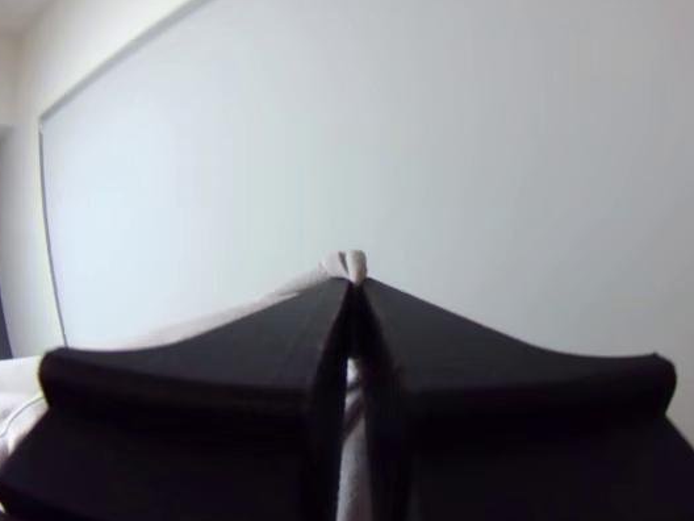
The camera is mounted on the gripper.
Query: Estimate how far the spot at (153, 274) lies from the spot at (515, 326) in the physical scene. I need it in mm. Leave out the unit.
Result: 735
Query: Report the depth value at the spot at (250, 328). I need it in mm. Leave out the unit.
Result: 67
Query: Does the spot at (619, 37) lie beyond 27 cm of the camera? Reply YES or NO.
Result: YES.
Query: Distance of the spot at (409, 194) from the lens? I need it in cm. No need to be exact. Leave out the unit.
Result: 67
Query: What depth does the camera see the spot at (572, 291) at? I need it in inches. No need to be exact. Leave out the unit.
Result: 23
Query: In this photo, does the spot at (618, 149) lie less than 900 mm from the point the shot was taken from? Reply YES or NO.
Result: YES.
